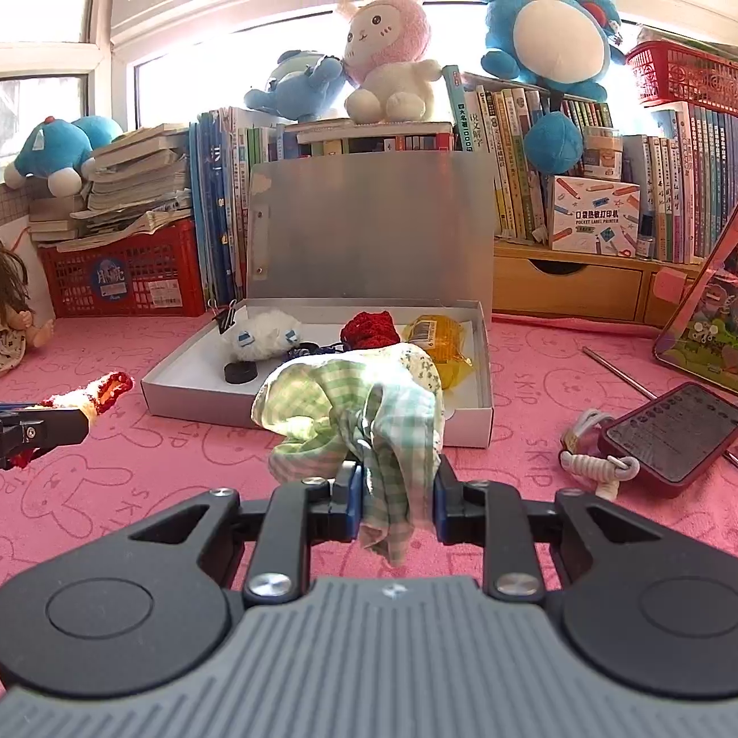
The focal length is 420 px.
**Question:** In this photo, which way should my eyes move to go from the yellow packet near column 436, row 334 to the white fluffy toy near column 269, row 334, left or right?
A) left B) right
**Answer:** A) left

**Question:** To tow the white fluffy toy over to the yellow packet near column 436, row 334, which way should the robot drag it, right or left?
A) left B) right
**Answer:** B) right

